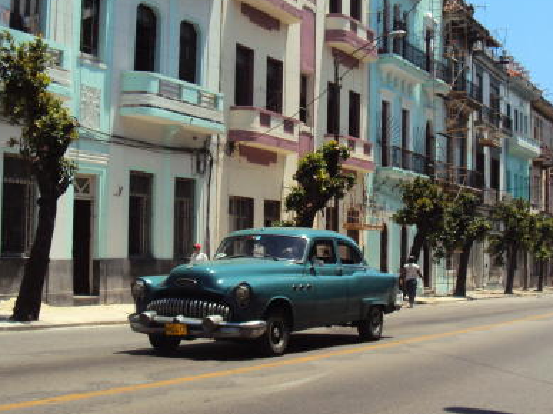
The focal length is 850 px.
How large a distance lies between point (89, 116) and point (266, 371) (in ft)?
45.3

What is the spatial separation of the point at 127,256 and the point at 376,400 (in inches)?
639

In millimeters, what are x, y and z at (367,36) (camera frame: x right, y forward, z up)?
(3864, 35890, 7216)

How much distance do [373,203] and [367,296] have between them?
915 inches

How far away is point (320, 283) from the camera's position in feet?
41.3

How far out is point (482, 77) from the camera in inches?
2104

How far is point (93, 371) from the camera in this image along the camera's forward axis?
9.93m

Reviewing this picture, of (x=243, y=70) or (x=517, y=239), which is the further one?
(x=517, y=239)

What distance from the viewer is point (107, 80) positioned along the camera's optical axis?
23001mm

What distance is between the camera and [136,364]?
10.6 metres

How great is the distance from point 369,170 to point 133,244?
14078mm

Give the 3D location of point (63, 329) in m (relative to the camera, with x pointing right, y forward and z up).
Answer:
(-4.14, 16.89, -2.38)

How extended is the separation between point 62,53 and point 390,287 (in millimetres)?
10456

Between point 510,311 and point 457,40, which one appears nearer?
point 510,311

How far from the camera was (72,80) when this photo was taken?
70.6 ft

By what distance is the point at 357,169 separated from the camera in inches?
1380

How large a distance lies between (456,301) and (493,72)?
81.1 feet

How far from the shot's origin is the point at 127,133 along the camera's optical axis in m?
23.8

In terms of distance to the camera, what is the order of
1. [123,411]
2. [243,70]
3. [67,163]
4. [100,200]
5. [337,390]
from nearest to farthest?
[123,411] < [337,390] < [67,163] < [100,200] < [243,70]

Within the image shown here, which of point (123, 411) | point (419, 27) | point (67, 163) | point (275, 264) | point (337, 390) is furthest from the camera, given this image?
point (419, 27)

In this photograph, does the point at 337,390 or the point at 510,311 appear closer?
the point at 337,390

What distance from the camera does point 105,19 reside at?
23018 mm

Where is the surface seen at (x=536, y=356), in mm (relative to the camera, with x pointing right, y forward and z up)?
(4148, 13417, -2384)
